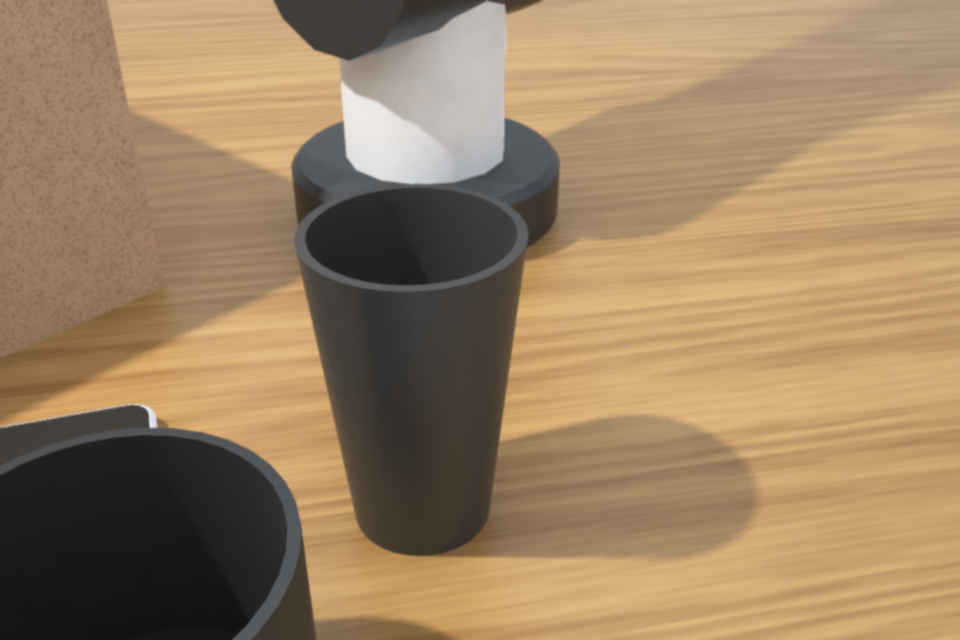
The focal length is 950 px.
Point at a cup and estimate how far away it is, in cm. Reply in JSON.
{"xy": [415, 351], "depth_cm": 25.2}
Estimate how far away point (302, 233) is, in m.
0.27
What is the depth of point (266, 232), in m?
0.49
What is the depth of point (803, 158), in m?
0.58
